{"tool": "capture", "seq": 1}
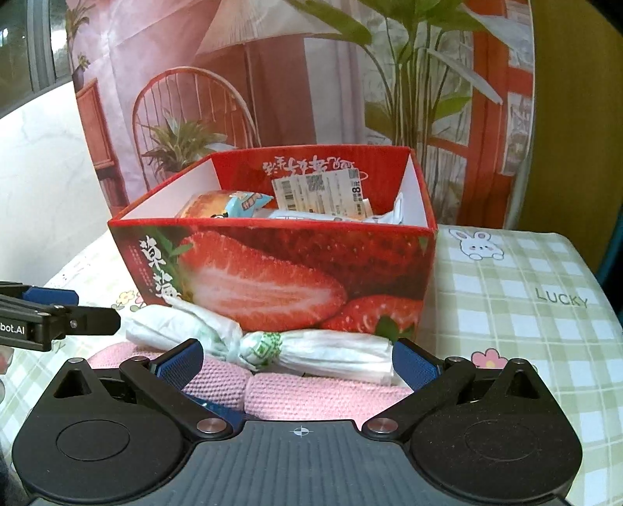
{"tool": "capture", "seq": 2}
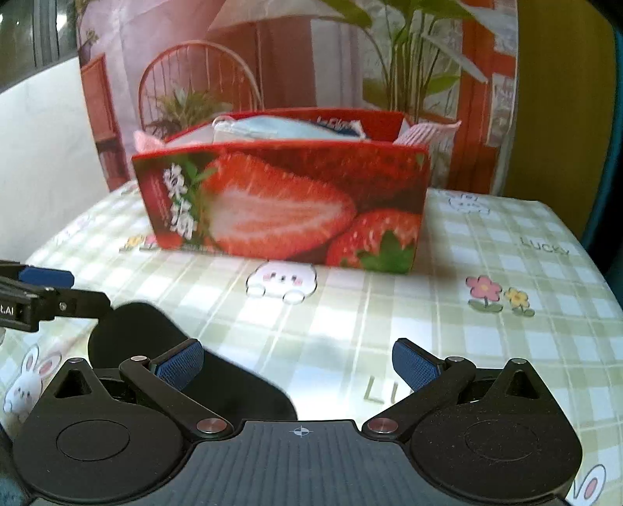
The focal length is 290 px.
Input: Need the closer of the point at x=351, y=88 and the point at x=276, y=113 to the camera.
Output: the point at x=276, y=113
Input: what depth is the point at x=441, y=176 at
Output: 53.1cm
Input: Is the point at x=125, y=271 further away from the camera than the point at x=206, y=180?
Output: yes
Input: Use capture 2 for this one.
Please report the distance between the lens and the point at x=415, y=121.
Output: 48.8cm
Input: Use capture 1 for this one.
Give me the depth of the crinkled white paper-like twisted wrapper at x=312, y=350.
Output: 23.1cm
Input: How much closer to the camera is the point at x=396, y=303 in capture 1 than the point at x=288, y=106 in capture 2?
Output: 31.8cm
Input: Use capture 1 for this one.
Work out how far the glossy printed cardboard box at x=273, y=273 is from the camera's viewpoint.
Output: 22.9cm
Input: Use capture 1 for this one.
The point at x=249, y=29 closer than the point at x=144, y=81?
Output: yes
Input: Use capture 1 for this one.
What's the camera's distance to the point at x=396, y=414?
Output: 6.0cm
